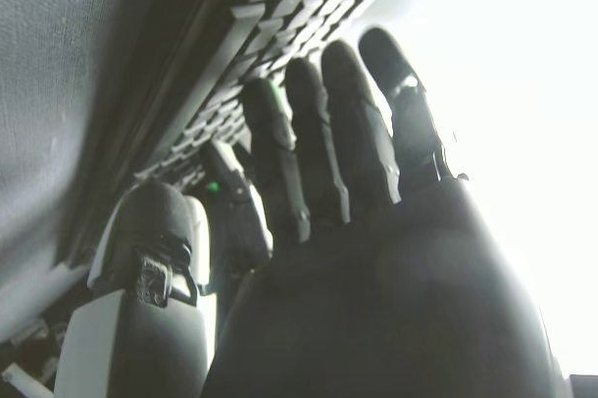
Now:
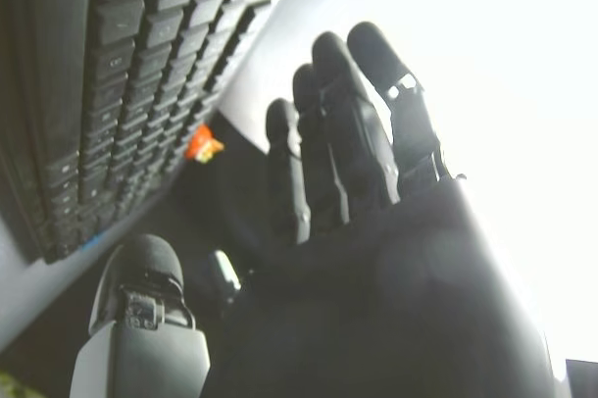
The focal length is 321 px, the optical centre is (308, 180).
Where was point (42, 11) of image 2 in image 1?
[212, 64]
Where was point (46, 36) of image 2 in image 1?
[204, 79]
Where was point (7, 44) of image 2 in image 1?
[174, 82]
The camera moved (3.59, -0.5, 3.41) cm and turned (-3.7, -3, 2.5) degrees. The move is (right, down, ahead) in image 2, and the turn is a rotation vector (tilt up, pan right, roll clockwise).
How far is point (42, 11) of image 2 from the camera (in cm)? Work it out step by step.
Match in image 1: (212, 64)
Lens distortion: small
Corrected for the turn = (212, 64) rotated by (3.7, 3, -2.5) degrees = (222, 46)
Shift in x = 222 − 42 = 180 px
Pixels from centre = 222 − 308 = -86 px
Depth = (focal length × move right − pixels from centre × move ahead) / shift = (321 × 3.59 − (-86) × 3.41) / 180 = (1152.39 − (-293.26)) / 180 = 1445.65 / 180 = 8.0 cm
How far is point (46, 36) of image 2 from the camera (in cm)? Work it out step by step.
Match in image 1: (204, 79)
Lens distortion: small
Corrected for the turn = (204, 79) rotated by (3.7, 3, -2.5) degrees = (215, 62)
Shift in x = 215 − 46 = 169 px
Pixels from centre = 215 − 308 = -93 px
Depth = (focal length × move right − pixels from centre × move ahead) / shift = (321 × 3.59 − (-93) × 3.41) / 169 = (1152.39 − (-317.13)) / 169 = 1469.52 / 169 = 8.7 cm
